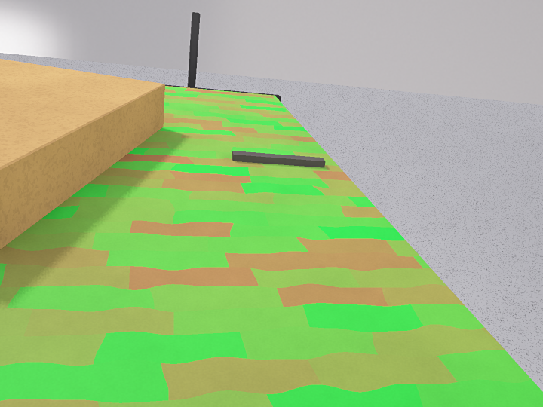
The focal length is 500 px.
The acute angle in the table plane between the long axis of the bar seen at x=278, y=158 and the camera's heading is 78 degrees.
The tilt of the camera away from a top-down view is 67 degrees.
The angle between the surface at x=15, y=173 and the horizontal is 90 degrees.
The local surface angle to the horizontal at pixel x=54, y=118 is 0 degrees.
